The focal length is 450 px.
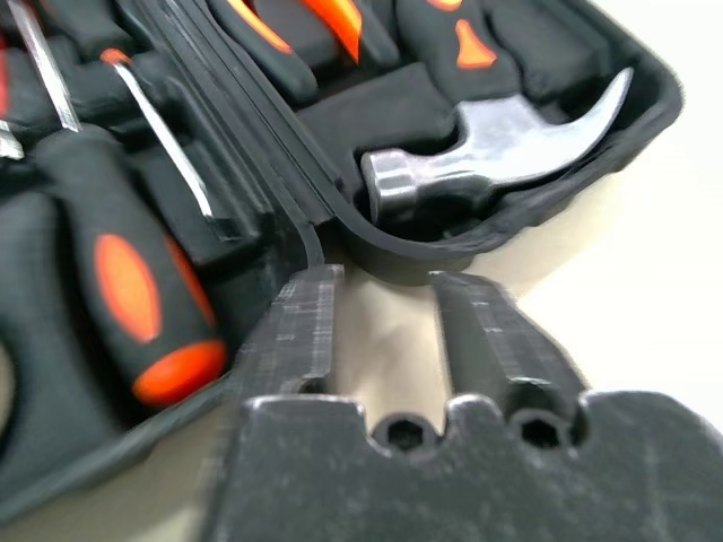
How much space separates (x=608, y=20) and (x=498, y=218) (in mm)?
86

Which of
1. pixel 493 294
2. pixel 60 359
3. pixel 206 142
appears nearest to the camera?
pixel 493 294

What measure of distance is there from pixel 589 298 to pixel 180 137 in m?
0.149

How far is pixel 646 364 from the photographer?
138 mm

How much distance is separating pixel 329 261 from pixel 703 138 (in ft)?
0.560

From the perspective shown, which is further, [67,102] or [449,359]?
[67,102]

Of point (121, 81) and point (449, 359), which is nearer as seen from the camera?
point (449, 359)

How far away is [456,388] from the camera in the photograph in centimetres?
7.4

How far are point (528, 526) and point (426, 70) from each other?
161mm

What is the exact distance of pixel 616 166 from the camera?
0.126 meters

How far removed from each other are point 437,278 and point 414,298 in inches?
1.98

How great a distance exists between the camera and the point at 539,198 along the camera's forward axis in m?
0.118

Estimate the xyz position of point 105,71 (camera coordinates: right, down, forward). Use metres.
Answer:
(-0.090, -0.071, 0.157)

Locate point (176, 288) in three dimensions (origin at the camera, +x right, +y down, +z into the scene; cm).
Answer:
(-4.9, 0.5, 11.9)

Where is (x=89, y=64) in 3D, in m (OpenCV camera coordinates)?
(-0.098, -0.075, 0.161)

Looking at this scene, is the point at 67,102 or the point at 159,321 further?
the point at 67,102

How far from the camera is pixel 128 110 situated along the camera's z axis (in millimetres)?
154

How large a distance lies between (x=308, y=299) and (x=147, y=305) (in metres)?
0.059

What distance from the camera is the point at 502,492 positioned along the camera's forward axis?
0.039m

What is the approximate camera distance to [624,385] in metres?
0.135

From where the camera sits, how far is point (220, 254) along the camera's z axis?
133mm

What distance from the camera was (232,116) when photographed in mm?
138

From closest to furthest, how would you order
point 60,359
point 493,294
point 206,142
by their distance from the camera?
point 493,294, point 60,359, point 206,142
